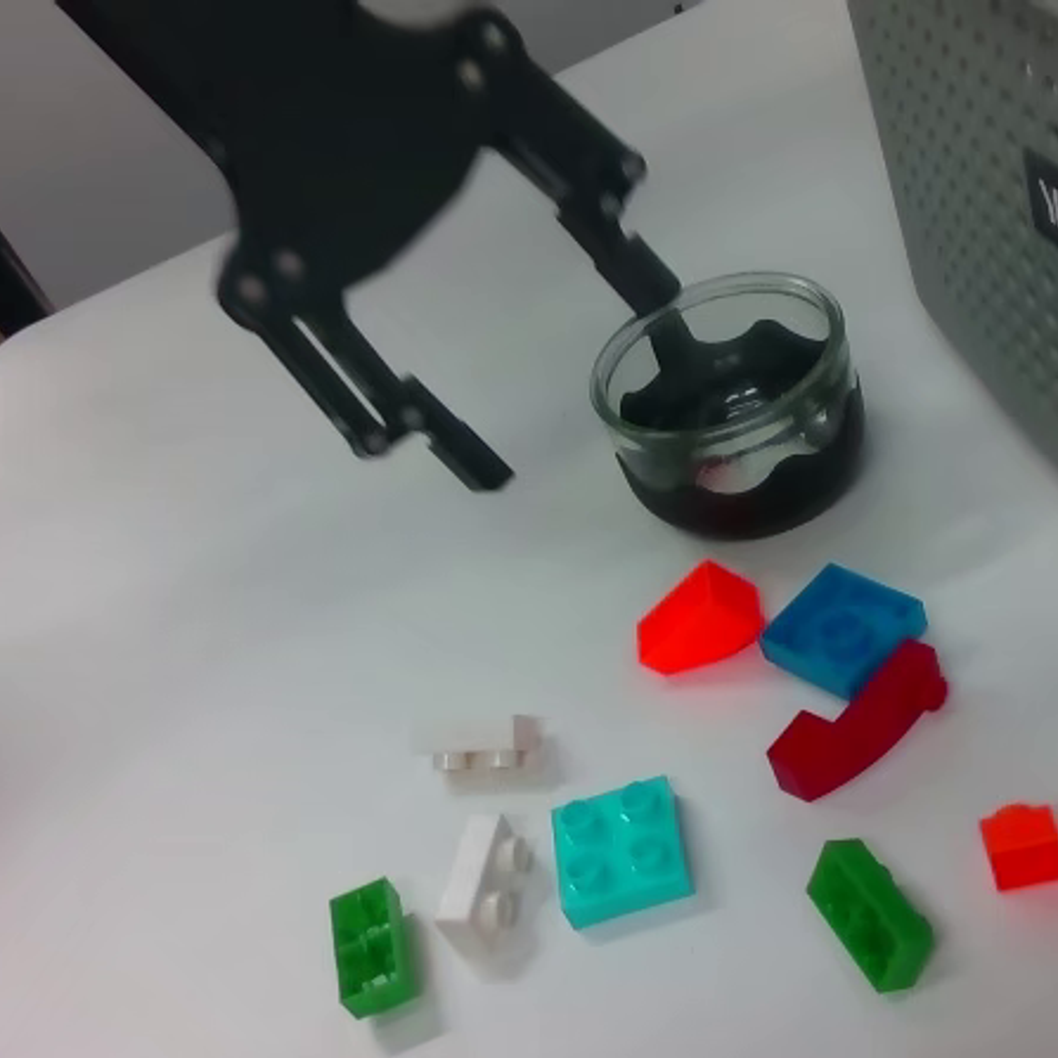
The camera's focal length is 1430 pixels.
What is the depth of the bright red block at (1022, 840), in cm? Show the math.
Physical span ≈ 1.8 cm
Opposite edges: (1014, 806), (1034, 884)
Span in the image = √((1034 − 1014)² + (884 − 806)²) = 81 px
Depth = focal length × physical span ÷ span in the image = 1430 × 1.8 ÷ 81 = 31.8 cm
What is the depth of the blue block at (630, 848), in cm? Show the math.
Physical span ≈ 3.2 cm
Opposite edges: (556, 871), (681, 833)
Span in the image = √((681 − 556)² + (871 − 833)²) = 131 px
Depth = focal length × physical span ÷ span in the image = 1430 × 3.2 ÷ 131 = 34.9 cm
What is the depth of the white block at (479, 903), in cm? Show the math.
Physical span ≈ 3.3 cm
Opposite edges: (463, 950), (508, 825)
Span in the image = √((508 − 463)² + (950 − 825)²) = 133 px
Depth = focal length × physical span ÷ span in the image = 1430 × 3.3 ÷ 133 = 35.5 cm
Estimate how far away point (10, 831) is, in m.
0.450
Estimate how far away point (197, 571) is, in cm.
51.5
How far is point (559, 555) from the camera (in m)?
0.457
